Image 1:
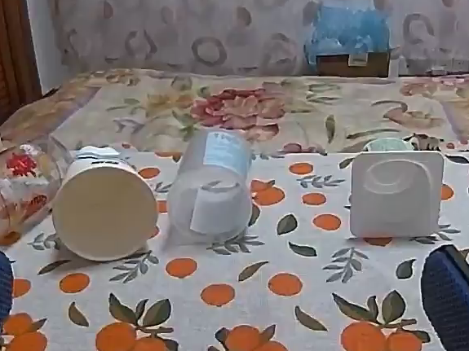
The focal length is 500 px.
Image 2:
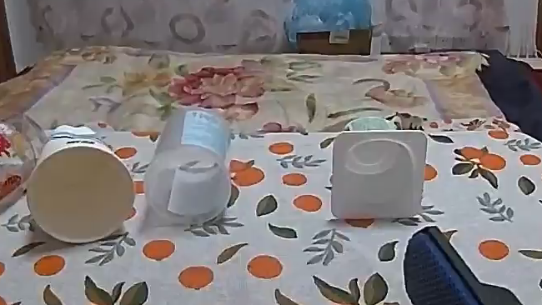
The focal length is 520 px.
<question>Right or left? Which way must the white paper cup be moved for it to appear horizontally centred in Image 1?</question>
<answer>right</answer>
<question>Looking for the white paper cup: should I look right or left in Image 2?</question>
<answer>left</answer>
